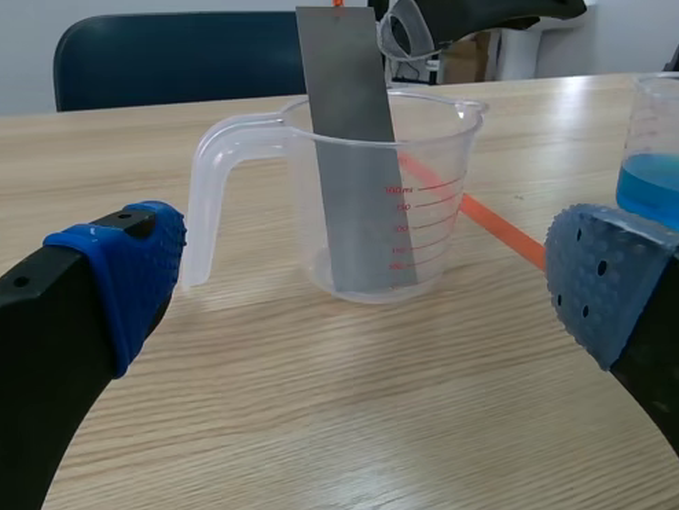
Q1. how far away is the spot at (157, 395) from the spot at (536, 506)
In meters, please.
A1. Straight line: 0.138 m.

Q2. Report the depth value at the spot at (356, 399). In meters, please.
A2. I'd say 0.211 m.

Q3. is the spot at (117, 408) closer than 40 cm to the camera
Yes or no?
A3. yes

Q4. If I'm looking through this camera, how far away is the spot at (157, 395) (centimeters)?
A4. About 20.7 cm.

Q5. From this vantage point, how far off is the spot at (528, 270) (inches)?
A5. Its depth is about 12.0 in.

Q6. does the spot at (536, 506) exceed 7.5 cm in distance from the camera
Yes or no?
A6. yes

